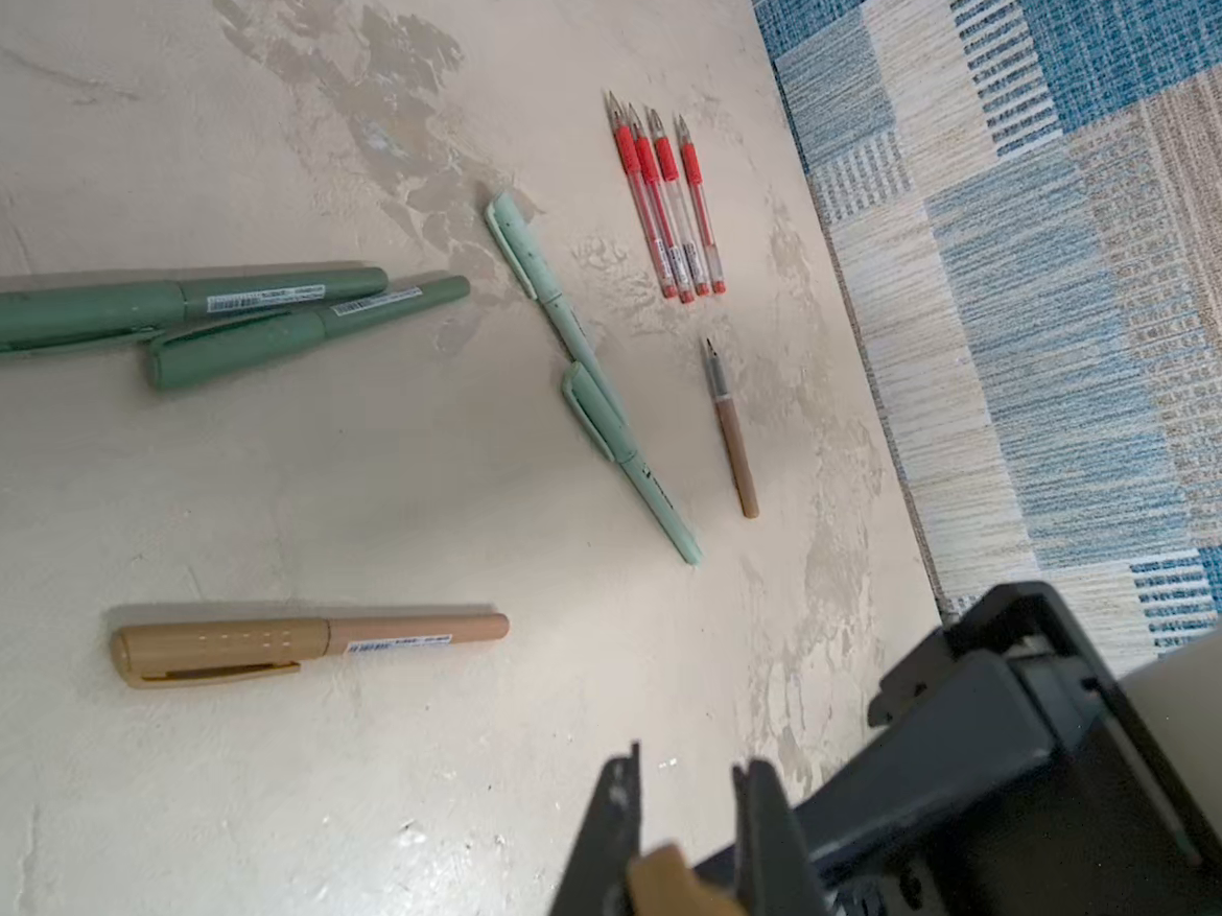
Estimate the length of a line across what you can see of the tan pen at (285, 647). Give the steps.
True span: about 13.3 cm
Opposite edges: (113, 658), (504, 635)
Apparent span = sqrt((504 - 113)^2 + (658 - 635)^2) = 392 px
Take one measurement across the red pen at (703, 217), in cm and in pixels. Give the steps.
True span: about 14.0 cm
Opposite edges: (680, 117), (721, 293)
Apparent span = sqrt((721 - 680)^2 + (293 - 117)^2) = 181 px
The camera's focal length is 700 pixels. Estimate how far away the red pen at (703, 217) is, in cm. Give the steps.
Distance = focal length * true span / apparent span = 700 * 14.0 / 181 = 54.1 cm
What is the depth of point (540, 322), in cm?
38.0
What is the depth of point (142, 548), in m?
0.21
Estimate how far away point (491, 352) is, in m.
0.35
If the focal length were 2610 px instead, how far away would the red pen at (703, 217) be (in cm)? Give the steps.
Distance = focal length * true span / apparent span = 2610 * 14.0 / 181 = 201.9 cm
